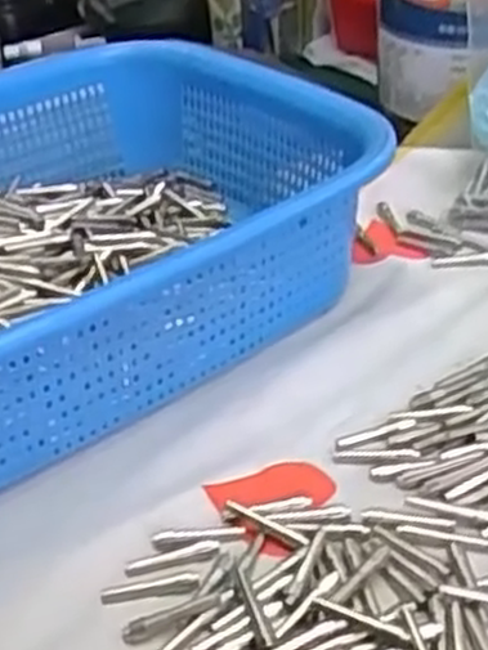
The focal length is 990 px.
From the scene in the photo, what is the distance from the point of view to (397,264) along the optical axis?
0.44m

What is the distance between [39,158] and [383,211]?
0.18 m

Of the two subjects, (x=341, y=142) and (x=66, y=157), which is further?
(x=66, y=157)

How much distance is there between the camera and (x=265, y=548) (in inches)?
12.30

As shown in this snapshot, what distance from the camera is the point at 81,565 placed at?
0.31 meters

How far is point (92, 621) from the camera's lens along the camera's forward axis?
29.4 centimetres

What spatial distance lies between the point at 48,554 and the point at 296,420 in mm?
100

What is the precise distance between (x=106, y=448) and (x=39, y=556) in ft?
0.17

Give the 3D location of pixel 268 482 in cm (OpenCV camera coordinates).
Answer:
(0.8, 5.3, 33.4)

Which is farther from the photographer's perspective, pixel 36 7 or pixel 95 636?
pixel 36 7

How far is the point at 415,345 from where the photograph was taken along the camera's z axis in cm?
39.0

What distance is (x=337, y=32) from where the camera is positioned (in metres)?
0.66

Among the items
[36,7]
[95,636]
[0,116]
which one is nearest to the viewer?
[95,636]

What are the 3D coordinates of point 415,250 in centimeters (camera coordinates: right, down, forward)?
(7.8, -3.4, 45.0)

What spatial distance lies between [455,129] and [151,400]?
22.4 cm

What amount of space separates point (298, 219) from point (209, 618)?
140 millimetres

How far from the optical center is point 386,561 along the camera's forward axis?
0.978 feet

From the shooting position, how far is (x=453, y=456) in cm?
33.3

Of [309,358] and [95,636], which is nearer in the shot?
[95,636]

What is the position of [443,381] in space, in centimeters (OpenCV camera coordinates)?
(7.4, 2.1, 36.9)

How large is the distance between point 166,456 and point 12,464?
5.3cm

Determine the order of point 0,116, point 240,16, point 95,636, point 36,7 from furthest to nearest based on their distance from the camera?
point 36,7, point 240,16, point 0,116, point 95,636

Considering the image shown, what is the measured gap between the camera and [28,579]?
30.8 cm
